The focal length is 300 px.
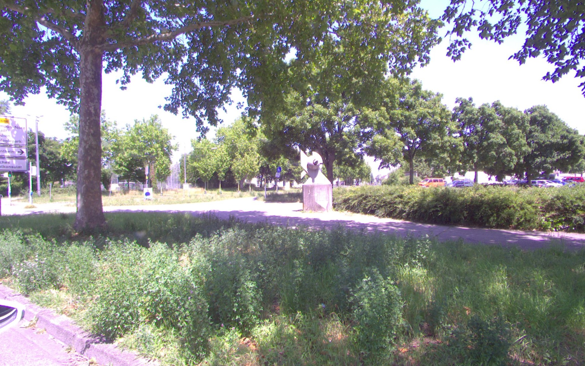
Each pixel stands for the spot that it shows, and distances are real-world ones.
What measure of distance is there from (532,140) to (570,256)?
34543 mm

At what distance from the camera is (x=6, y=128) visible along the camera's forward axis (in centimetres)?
1476

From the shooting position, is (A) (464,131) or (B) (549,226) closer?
(B) (549,226)

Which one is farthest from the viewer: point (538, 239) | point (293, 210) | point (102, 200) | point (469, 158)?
point (469, 158)

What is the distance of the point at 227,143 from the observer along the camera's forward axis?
69380 mm

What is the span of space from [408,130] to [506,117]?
11730mm

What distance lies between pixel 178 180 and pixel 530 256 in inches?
3018

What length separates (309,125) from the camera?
22.7 meters

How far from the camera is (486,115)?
95.2 ft

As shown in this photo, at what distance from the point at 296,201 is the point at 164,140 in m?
38.2

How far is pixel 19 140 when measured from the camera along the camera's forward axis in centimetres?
1509

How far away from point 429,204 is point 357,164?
65.3ft

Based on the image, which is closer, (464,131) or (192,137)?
(464,131)

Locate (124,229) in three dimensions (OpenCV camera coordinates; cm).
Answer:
(-490, 131, 882)

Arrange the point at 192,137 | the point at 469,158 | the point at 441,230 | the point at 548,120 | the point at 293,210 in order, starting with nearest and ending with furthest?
the point at 441,230 < the point at 293,210 < the point at 469,158 < the point at 548,120 < the point at 192,137

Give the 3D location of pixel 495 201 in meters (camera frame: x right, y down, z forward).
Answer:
(6.48, 0.58, 9.62)

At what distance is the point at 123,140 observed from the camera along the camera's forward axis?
49468 mm

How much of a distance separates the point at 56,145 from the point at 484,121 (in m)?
65.1

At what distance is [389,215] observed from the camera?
1289 centimetres

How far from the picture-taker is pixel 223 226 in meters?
8.53

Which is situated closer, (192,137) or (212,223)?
(212,223)

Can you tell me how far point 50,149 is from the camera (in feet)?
169

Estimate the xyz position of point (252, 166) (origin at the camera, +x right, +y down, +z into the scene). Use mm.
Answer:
(-5958, -2302, 44615)
